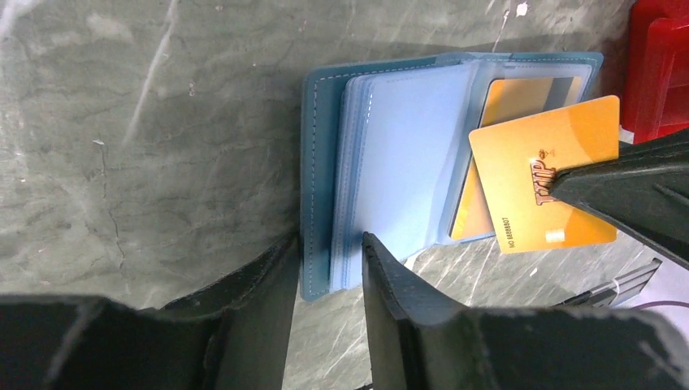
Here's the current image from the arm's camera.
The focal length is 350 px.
Looking at the fingertips, which is closer: the card holder at x=331, y=268 or the red plastic bin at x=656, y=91?
card holder

Do you know how far the fingertips are from the shiny gold VIP card at x=525, y=148 (cm)? Leave out the unit.
9

